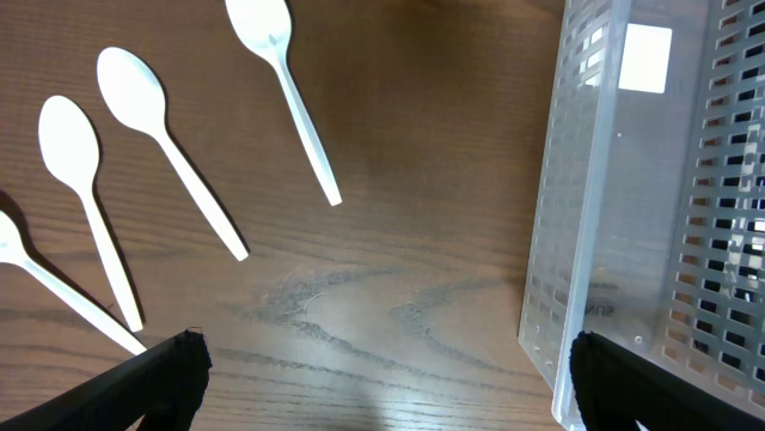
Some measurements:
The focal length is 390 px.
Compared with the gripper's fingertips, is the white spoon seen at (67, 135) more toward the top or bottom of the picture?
top
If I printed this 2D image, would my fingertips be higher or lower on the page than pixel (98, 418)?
higher
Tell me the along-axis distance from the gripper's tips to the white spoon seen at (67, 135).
18.7 cm
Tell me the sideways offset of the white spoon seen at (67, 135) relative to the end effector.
left 21.6 cm
